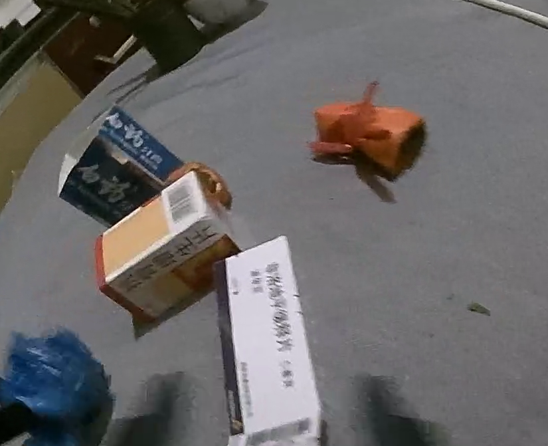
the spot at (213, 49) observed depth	50.4 cm
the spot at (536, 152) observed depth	19.7 cm
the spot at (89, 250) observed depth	34.7 cm
